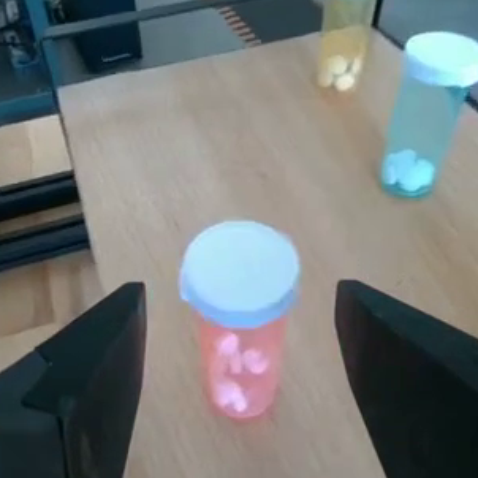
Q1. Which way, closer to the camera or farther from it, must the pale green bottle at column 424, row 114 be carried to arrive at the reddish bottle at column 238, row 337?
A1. closer

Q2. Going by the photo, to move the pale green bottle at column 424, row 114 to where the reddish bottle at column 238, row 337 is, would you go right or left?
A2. left

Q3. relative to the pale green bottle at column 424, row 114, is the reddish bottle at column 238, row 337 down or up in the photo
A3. down

